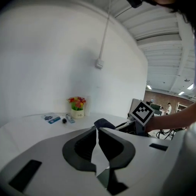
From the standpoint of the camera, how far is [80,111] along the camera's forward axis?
0.50m

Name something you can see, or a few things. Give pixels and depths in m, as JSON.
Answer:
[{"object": "cloth", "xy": [103, 123], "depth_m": 0.239}]

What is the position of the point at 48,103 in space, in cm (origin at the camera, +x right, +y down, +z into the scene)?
(-44.9, 5.2, 42.1)

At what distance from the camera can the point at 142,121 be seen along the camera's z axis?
147 mm

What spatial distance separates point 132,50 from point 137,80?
0.68 m

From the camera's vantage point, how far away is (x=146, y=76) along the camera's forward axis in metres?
1.52

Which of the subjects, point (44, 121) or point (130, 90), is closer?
point (44, 121)

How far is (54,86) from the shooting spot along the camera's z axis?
42.6 centimetres

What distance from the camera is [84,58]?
510 millimetres

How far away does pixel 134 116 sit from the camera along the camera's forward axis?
167 millimetres

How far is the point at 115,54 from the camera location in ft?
2.29

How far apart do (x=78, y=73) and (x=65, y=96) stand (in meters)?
0.25

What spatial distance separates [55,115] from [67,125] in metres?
0.17

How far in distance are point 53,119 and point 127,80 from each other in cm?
116.6

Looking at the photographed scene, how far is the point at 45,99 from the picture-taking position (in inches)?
15.91

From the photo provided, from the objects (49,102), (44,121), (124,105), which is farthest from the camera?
(124,105)

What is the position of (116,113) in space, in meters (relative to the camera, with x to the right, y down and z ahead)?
(0.334, 0.272, 0.972)

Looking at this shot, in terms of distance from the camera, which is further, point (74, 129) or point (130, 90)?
point (130, 90)
